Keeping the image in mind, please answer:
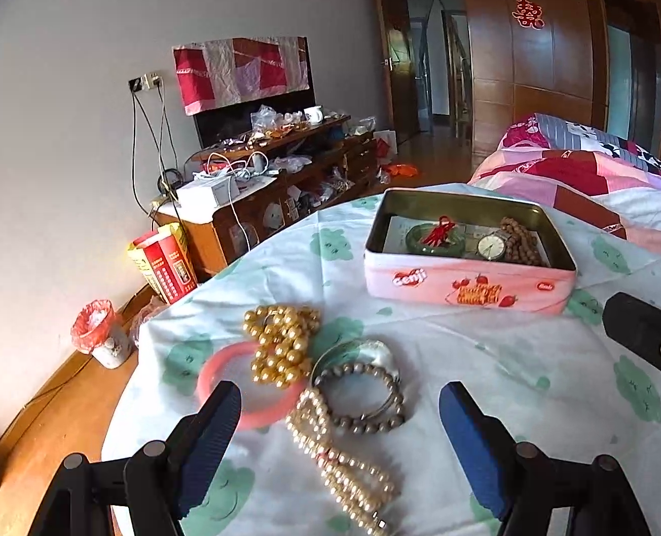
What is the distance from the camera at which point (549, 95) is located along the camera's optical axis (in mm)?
1987

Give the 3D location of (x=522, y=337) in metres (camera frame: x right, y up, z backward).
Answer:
(0.159, -0.054, -0.217)

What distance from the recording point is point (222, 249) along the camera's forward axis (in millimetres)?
1182

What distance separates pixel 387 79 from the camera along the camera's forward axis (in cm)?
274.7

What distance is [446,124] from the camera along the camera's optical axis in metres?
4.117

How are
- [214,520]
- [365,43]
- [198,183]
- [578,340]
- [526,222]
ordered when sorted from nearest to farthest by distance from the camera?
[214,520] < [578,340] < [526,222] < [198,183] < [365,43]

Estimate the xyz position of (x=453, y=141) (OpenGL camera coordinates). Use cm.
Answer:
(146.9, 157.4, -336.6)

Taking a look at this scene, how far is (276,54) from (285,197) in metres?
0.889

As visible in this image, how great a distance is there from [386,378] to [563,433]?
0.442 feet

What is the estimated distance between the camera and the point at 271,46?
1.404 m

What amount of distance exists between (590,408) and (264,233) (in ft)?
4.400

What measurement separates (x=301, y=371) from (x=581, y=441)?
0.208 m

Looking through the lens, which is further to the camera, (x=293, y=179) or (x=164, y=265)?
(x=293, y=179)

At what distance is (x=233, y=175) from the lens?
112.2 cm

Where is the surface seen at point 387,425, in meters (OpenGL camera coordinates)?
(0.035, -0.098, -0.174)

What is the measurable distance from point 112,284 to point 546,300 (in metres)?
1.531

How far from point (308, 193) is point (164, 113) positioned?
0.883 metres

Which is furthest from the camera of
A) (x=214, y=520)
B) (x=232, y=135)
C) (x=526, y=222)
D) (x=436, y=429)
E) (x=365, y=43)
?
(x=365, y=43)

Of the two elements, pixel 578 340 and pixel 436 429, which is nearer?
pixel 436 429

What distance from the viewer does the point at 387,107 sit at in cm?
290.9

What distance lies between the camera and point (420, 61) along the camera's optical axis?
3355 mm

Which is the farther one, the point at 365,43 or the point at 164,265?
the point at 365,43

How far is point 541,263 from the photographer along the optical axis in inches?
11.00
